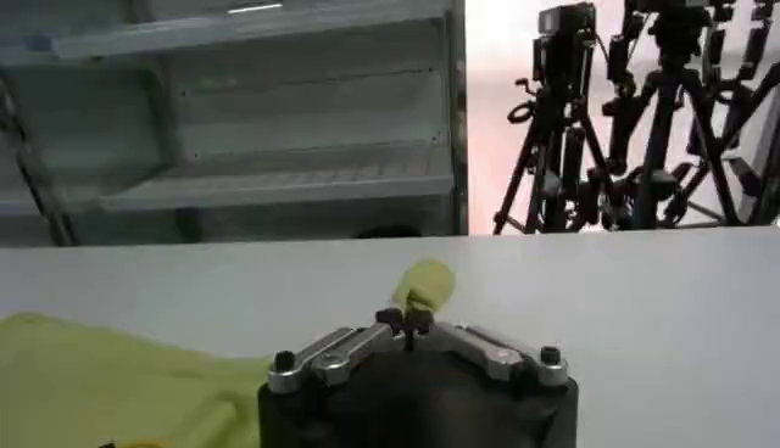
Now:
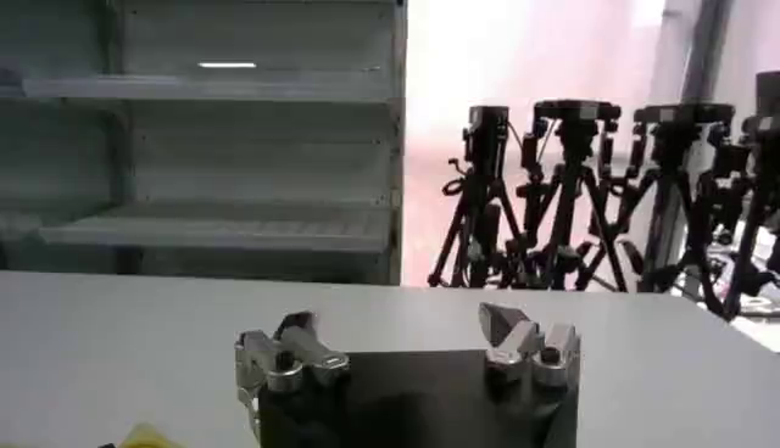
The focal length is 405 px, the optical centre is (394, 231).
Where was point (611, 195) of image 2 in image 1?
[717, 103]
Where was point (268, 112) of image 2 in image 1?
[307, 49]
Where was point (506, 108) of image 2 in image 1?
[590, 5]
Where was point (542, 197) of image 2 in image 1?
[635, 114]
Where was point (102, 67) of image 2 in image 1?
[129, 18]
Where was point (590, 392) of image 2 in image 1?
out of view
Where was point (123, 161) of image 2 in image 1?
[168, 120]
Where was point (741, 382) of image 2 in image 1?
out of view
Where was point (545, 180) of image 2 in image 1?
[637, 93]
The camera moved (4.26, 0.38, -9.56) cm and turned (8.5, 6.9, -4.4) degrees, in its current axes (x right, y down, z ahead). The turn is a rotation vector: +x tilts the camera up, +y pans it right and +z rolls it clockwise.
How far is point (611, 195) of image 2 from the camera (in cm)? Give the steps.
In image 1: (717, 103)
Lens distortion: small
Without the rotation = (717, 103) rotated by (-8.5, -6.9, 4.4) degrees = (642, 194)
Disparity in x = 642 - 611 = 31 px
Pixels from centre = 642 - 394 = 248 px
Depth = (focal length · move right - pixels from centre · move ahead) / disparity = (405 · 4.26 - 248 · (-9.56)) / 31 = (1725.3 - (-2370.88)) / 31 = 4096.18 / 31 = 132.1 cm
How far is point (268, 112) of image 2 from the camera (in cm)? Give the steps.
In image 1: (307, 49)
Lens distortion: small
Without the rotation = (307, 49) rotated by (-8.5, -6.9, 4.4) degrees = (273, 105)
Disparity in y = 105 - 112 = -7 px, too small to triangulate
Depth by eye ≈ 129.5 cm
